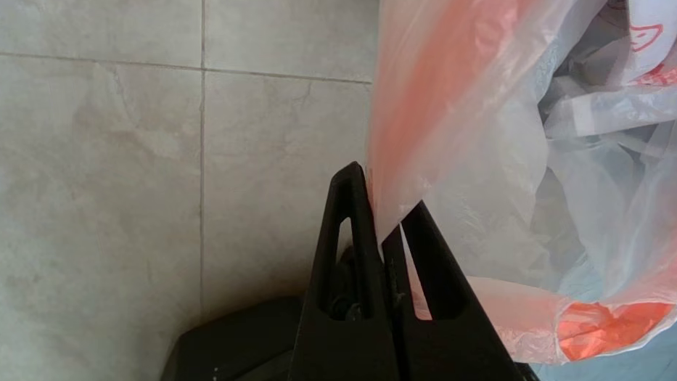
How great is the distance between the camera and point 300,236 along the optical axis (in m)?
0.62

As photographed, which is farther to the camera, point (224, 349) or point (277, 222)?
point (277, 222)

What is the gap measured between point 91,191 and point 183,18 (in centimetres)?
22.9

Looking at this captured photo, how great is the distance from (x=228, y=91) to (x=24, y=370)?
1.648 ft

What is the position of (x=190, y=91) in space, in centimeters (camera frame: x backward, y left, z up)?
(-51.0, 16.1, 10.8)

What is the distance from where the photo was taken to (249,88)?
52.0cm

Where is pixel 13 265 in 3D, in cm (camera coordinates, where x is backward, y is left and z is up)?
(-57.1, 40.4, -9.4)

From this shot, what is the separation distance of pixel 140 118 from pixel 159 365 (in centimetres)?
38.4

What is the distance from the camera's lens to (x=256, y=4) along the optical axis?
48.2 cm

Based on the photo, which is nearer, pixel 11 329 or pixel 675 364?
pixel 11 329

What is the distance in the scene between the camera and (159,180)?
0.55 m

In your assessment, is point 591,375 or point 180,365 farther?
point 591,375

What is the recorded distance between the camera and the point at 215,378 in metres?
0.46

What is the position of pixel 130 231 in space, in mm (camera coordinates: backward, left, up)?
(-578, 259, -51)

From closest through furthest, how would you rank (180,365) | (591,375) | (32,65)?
(32,65)
(180,365)
(591,375)

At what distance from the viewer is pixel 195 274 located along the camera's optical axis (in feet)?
2.06

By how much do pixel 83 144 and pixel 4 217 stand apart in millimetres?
137

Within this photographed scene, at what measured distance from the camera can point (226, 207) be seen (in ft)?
1.92

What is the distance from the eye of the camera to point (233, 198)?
0.58 meters

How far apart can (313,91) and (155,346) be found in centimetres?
43.4

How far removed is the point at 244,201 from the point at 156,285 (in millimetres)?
174

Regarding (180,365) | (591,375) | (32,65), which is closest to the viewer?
(32,65)

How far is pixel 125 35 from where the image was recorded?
18.59 inches
